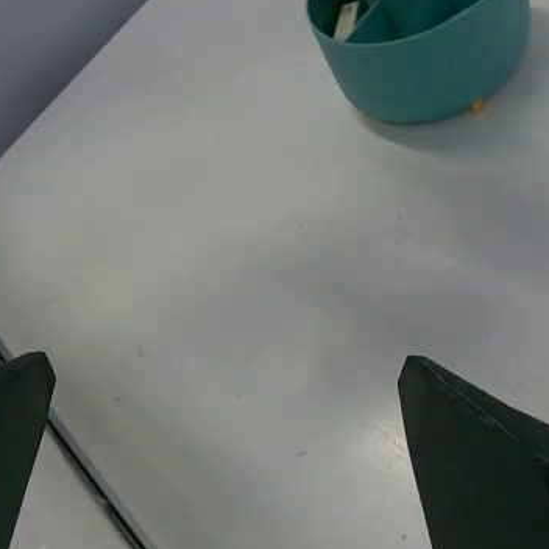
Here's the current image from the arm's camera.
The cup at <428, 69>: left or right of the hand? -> right
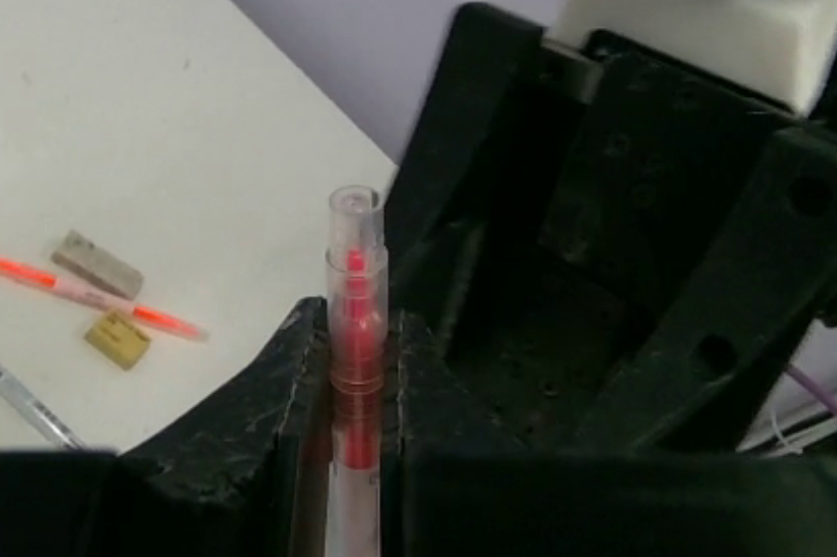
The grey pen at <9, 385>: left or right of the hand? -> left
